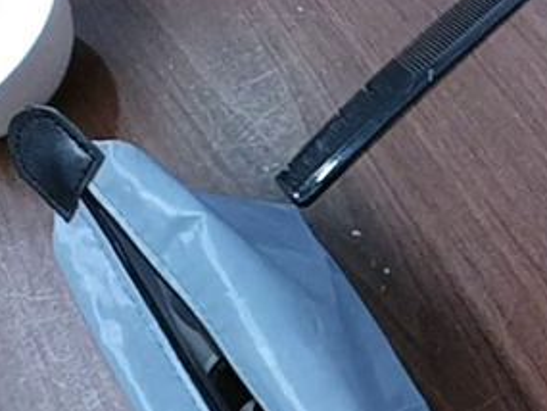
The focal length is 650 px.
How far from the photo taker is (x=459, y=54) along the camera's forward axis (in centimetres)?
30.9

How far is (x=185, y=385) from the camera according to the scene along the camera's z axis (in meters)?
0.19

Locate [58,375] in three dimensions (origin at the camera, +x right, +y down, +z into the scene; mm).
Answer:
(-104, 78, 291)

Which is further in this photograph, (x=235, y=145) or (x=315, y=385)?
(x=235, y=145)

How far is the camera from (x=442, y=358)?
25.9cm

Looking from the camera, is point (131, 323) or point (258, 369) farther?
point (131, 323)

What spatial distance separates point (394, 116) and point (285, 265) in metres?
0.12

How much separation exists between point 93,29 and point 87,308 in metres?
0.21

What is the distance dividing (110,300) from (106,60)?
0.615ft

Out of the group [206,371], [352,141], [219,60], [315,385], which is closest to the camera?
[315,385]

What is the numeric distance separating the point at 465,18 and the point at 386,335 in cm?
16.7

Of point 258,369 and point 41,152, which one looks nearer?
point 258,369

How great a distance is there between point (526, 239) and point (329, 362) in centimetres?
13.6

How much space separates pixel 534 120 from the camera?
290 mm

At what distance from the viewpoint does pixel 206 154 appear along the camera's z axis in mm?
317

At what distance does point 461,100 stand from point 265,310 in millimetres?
169

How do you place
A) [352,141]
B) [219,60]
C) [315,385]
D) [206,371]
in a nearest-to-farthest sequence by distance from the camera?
[315,385]
[206,371]
[352,141]
[219,60]

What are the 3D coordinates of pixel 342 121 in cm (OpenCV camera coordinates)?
(3.2, -4.0, 30.7)

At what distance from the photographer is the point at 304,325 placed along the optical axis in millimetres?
184

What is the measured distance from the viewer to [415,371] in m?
0.26

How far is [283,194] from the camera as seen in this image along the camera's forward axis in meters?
0.30

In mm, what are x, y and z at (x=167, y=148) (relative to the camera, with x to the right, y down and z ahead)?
(-53, -28, 323)

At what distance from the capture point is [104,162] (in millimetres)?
209
